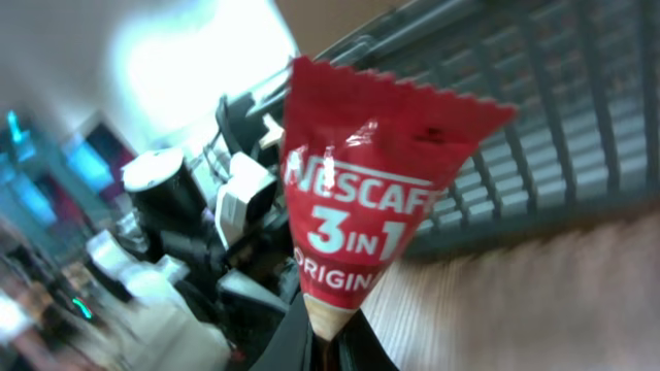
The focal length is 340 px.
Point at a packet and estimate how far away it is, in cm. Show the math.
Position in the image: (384, 135)
Edges: (285, 115), (418, 223)
Apparent span = √((418 − 285)² + (223 − 115)²) = 171 px
Physical span ≈ 3.1 cm
Depth = focal length × physical span ÷ apparent span = 340 × 3.1 ÷ 171 = 6.2 cm
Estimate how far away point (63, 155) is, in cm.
325.0
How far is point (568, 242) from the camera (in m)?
0.350
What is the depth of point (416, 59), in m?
0.292
